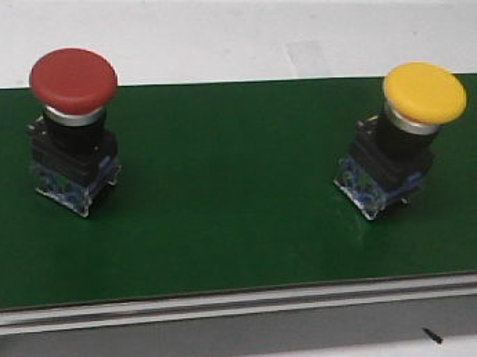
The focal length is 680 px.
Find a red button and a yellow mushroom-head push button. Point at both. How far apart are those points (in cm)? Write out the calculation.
Red button: pixel (73, 80), depth ≈ 29.0 cm
Yellow mushroom-head push button: pixel (390, 159), depth ≈ 33.4 cm
Difference across the image ≈ 15.2 cm
Depth difference = 33.4 − 29.0 = 4.4 cm
Distance = √(difference across the image² + depth difference²) = √(15.2² + 4.4²) = 15.8 cm
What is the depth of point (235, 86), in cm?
41.1
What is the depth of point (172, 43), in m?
0.534
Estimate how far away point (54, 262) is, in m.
0.329
